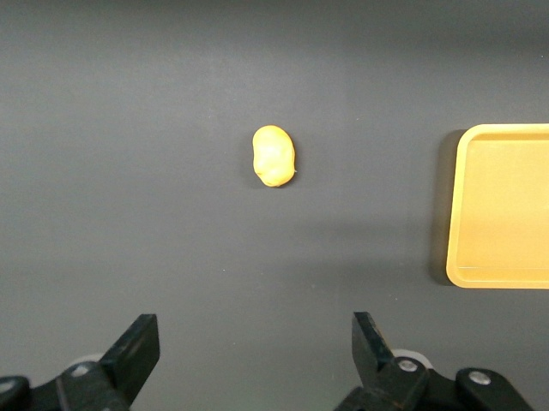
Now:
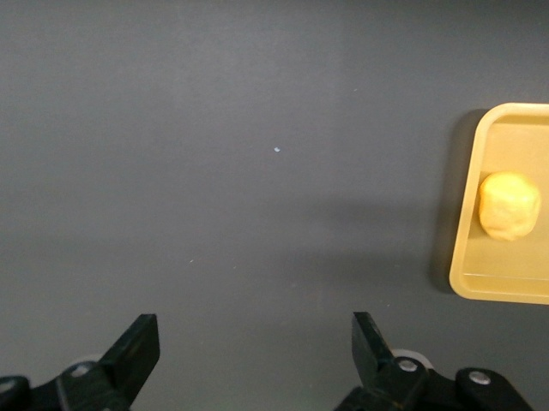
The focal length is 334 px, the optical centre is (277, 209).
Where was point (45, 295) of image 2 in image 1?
[92, 308]
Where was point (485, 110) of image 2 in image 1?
[463, 130]
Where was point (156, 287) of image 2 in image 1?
[192, 295]
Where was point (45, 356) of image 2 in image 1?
hidden
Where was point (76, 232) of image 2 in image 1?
[122, 250]
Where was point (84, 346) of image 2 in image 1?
hidden
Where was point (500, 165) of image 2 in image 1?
[480, 175]
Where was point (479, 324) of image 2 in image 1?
[475, 312]
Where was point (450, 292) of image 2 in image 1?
[449, 284]
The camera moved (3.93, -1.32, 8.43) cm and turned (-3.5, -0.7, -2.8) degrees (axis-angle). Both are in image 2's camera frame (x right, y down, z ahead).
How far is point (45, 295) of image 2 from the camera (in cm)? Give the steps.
Same point in image 1: (92, 308)
Lens distortion: small
With the camera's turn undone = (92, 308) rotated by (3.5, 0.7, 2.8) degrees = (96, 277)
Parallax in x = 96 - 45 = 51 px
Pixels from centre = 96 - 277 = -181 px
Depth = (focal length · move right - pixels from centre · move ahead) / parallax = (334 · 3.93 - (-181) · 8.43) / 51 = (1312.62 - (-1525.83)) / 51 = 2838.45 / 51 = 55.7 cm
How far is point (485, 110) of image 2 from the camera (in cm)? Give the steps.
Same point in image 1: (463, 130)
Lens distortion: small
With the camera's turn undone = (463, 130) rotated by (3.5, 0.7, 2.8) degrees = (476, 117)
Parallax in x = 476 - 485 = -9 px, too small to triangulate
Depth by eye ≈ 42.7 cm
